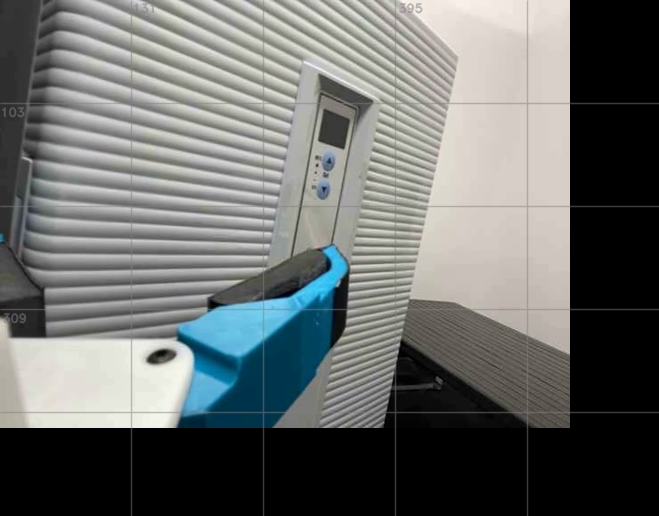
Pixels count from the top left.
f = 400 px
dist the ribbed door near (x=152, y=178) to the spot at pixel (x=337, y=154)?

13.1 cm

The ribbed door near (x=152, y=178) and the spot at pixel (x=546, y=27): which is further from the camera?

The spot at pixel (x=546, y=27)

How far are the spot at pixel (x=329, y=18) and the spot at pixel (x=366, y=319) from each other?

22.5 cm

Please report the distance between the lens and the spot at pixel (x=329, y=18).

23.9 cm

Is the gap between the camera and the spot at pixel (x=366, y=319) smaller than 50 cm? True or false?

True

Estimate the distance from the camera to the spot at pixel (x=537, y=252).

77.2 cm

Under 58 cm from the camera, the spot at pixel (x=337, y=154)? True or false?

True

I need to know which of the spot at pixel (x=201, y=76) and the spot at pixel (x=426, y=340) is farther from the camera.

The spot at pixel (x=426, y=340)

